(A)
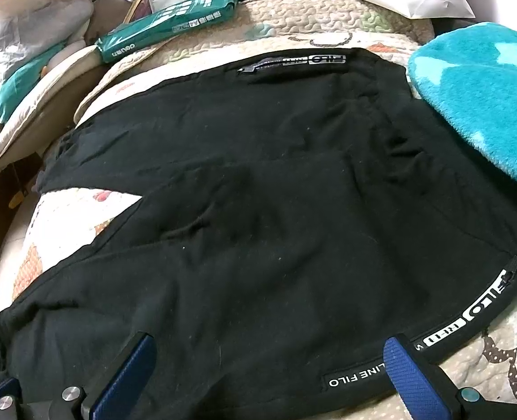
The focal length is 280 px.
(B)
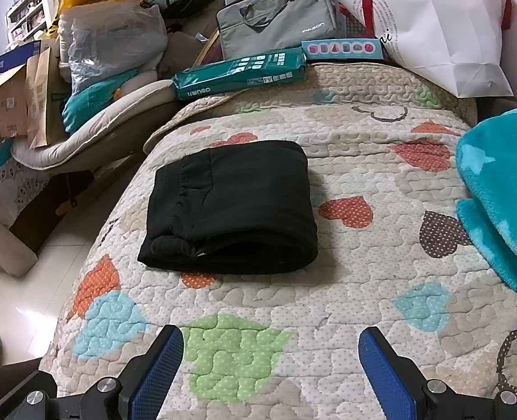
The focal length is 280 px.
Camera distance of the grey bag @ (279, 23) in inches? Somewhere near 28.1 in.
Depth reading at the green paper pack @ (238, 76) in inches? 23.7 in, roughly.
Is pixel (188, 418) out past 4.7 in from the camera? yes
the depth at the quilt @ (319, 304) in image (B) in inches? It's about 8.8 in away.
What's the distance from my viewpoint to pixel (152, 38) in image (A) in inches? It's 19.4 in away.
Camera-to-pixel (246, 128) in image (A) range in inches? The camera is 10.9 in from pixel (246, 128) in image (A).
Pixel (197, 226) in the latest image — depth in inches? Around 10.0 in.
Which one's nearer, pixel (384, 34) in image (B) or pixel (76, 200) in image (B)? Pretty sure it's pixel (384, 34) in image (B).
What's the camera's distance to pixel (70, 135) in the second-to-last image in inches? The camera is 14.9 in from pixel (70, 135) in the second-to-last image.
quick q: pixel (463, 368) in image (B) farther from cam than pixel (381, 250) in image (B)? no
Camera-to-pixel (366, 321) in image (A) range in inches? Approximately 5.5 in.
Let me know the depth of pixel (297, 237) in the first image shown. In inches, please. 7.3 in.
